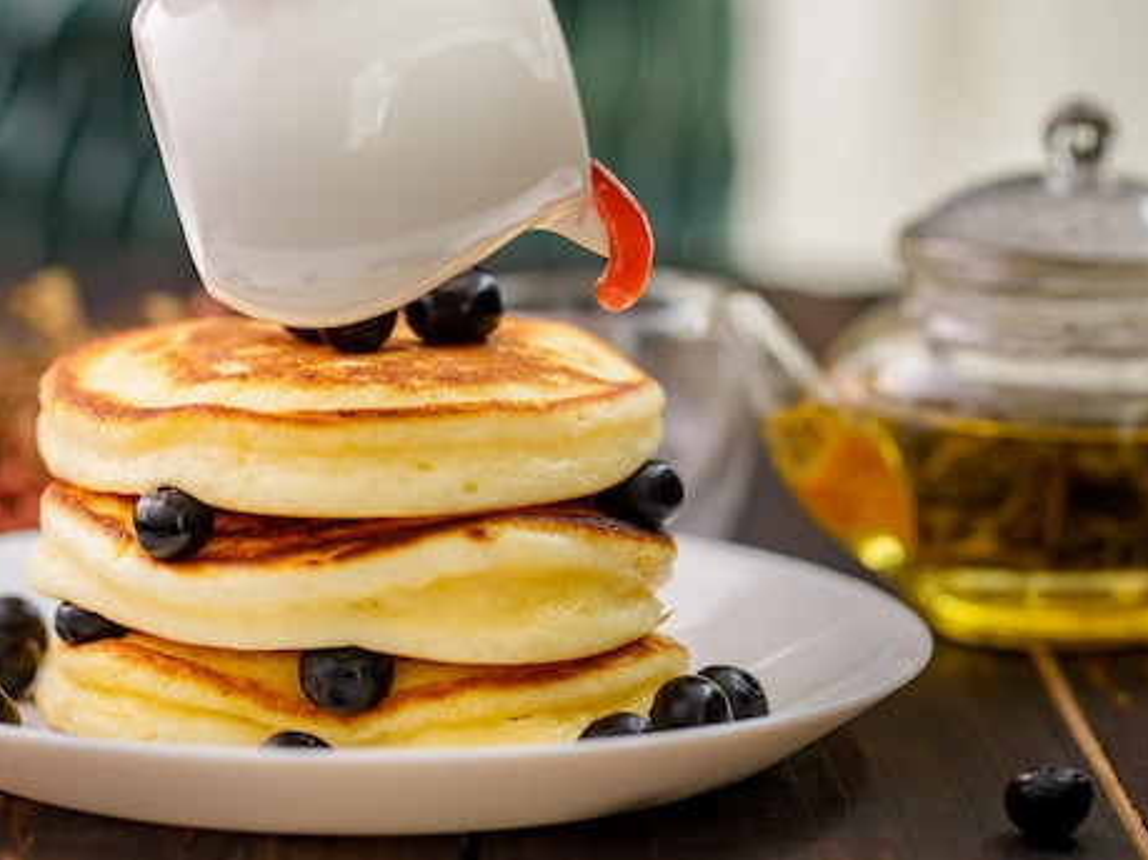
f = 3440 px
Of the blueberry on plate seen at <458, 311> and the golden brown pancake seen at <278, 698>, the one you would call bigger is the golden brown pancake.
The yellow tea has a depth from the camera of 670 mm.
From the viewpoint of this photo, the golden brown pancake seen at <278, 698> is 560 mm away.
Measured along its longest side, the stack of pancakes is about 102 mm.
The stack of pancakes lies at roughly 556 mm from the camera.
